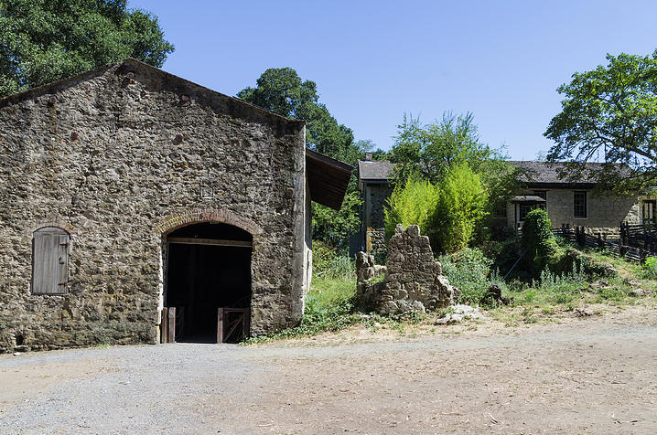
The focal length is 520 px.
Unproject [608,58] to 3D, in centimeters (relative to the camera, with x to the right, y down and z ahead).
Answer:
(1321, -754, 2376)

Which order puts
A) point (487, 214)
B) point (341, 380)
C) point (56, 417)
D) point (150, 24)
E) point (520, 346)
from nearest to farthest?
1. point (56, 417)
2. point (341, 380)
3. point (520, 346)
4. point (487, 214)
5. point (150, 24)

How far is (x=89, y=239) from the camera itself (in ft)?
39.0

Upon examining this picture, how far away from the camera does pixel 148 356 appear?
10060 millimetres

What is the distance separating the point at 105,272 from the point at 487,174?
19927 millimetres

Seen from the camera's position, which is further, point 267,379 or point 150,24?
point 150,24

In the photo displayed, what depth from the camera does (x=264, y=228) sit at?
38.3 feet

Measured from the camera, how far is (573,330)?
10.8 m

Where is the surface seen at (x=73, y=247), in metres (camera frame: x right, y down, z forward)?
(-5.66, 0.67, 11.88)

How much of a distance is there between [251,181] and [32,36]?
16322 millimetres

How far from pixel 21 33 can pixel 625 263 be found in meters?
24.8

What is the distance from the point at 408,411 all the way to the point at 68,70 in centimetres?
2056

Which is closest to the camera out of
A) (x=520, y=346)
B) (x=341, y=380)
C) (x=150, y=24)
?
(x=341, y=380)

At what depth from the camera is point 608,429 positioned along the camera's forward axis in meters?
5.37

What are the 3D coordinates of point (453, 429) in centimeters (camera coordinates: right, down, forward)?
(138, 234, 559)

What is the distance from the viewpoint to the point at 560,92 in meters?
25.1

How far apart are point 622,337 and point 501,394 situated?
4672 mm

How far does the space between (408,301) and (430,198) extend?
1124 centimetres

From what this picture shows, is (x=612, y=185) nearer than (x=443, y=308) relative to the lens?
No

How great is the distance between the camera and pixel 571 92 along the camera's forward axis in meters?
24.5

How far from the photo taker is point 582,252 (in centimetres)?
1947

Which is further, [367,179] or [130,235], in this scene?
[367,179]

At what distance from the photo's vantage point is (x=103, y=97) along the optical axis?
12.1 m
